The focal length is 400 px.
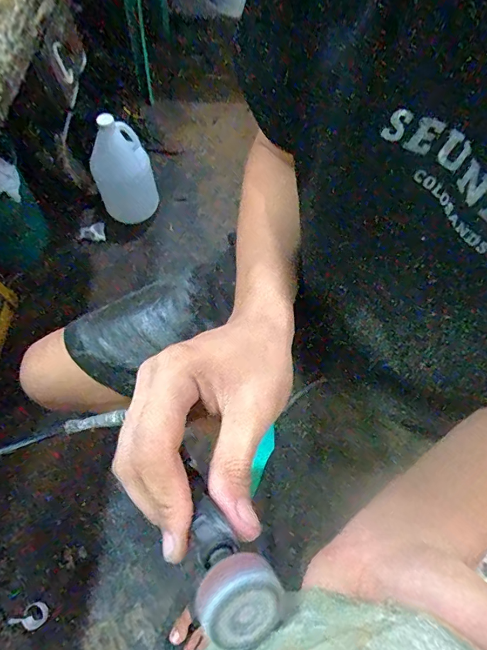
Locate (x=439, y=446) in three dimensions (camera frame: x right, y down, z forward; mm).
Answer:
(127, 79, 261)

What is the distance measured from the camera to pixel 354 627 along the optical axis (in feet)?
0.476

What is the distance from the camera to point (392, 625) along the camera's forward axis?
143 mm

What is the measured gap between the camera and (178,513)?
0.184 m

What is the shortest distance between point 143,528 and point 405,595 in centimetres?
80.7

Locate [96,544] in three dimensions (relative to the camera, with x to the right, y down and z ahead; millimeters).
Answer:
(-301, 450, 826)

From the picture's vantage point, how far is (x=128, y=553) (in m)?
0.825

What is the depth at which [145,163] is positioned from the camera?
1.090 m

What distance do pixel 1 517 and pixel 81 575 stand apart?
195 mm

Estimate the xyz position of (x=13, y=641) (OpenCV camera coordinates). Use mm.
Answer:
(-426, 584, 744)

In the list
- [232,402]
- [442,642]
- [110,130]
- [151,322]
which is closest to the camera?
[442,642]

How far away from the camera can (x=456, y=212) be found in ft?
0.736

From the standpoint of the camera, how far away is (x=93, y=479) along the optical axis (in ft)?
2.797

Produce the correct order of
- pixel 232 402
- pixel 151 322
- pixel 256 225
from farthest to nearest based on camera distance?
1. pixel 151 322
2. pixel 256 225
3. pixel 232 402

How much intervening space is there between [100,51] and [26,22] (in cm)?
35.8

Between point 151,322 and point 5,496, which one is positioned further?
point 5,496

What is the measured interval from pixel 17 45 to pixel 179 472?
0.633 meters

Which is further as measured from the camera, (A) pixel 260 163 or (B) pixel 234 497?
(A) pixel 260 163

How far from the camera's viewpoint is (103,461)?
0.861 metres

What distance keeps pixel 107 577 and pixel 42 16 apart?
991mm

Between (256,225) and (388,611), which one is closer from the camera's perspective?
(388,611)

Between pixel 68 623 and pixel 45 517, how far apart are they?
0.650ft

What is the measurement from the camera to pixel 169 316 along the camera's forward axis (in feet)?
1.622
